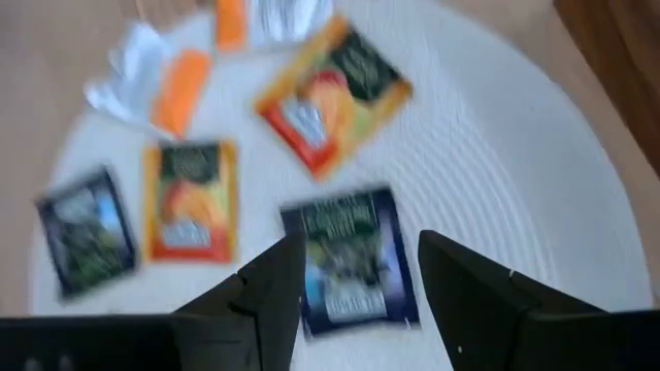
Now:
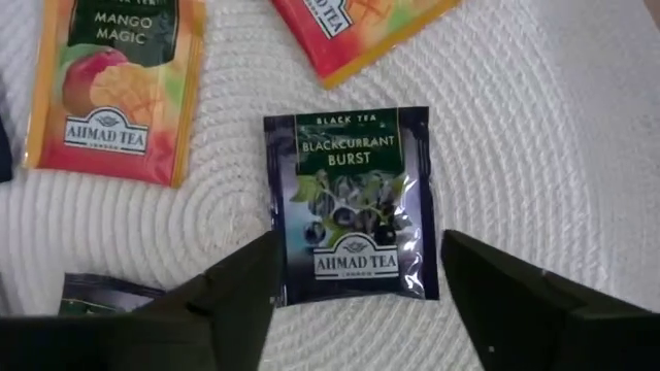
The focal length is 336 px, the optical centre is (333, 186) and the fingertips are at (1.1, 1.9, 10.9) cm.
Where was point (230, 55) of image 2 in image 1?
[254, 169]
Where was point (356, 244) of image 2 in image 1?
[353, 289]
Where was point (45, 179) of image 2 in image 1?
[154, 268]
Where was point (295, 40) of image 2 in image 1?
[294, 153]
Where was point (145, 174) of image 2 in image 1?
[212, 256]
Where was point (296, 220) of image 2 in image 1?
[311, 275]
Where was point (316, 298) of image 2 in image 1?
[331, 331]
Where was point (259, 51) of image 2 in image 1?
[272, 163]
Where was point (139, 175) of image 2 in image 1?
[209, 258]
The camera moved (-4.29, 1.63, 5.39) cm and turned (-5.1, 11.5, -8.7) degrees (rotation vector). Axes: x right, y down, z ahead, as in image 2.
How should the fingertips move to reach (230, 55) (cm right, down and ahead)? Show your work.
Same point in image 1: (254, 169)
Lens distortion: small
Corrected for the turn = (254, 169) rotated by (5.1, -11.5, 8.7) degrees = (183, 118)
Parallax in y = 118 − 55 = 63 px
Pixels from centre = 118 − 186 = -68 px
Depth = (focal length × move down − pixels from centre × move ahead) / parallax = (336 × 1.63 − (-68) × 5.39) / 63 = (547.68 − (-366.52)) / 63 = 914.2 / 63 = 14.5 cm
Right of the camera = (x − centre x) × depth / focal length = (230 − 333) × 14.5 / 336 = -4.4 cm
Down from the camera = (y − centre y) × depth / focal length = (55 − 186) × 14.5 / 336 = -5.7 cm
From the fingertips = (right, down, depth) − fingertips = (-4.4, -5.7, 14.5) − (1.1, 1.9, 10.9) = (-5.5, -7.6, 3.6) cm
Is that point where the fingertips would close? no
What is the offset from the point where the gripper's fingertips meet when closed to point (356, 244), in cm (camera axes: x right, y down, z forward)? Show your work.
Same point in image 1: (353, 289)
Lens distortion: small
Corrected for the turn = (353, 289) rotated by (5.1, -11.5, 8.7) degrees = (272, 255)
Parallax in x = 272 − 356 = -84 px
Pixels from centre = 272 − 333 = -61 px
Depth = (focal length × move right − pixels from centre × move ahead) / parallax = (336 × (-4.29) − (-61) × 5.39) / (-84) = (-1441.44 − (-328.79)) / (-84) = -1112.65 / (-84) = 13.2 cm
Right of the camera = (x − centre x) × depth / focal length = (356 − 333) × 13.2 / 336 = 0.9 cm
Down from the camera = (y − centre y) × depth / focal length = (244 − 186) × 13.2 / 336 = 2.3 cm
From the fingertips = (right, down, depth) − fingertips = (0.9, 2.3, 13.2) − (1.1, 1.9, 10.9) = (-0.2, 0.4, 2.3) cm
Is that point where the fingertips would close? no
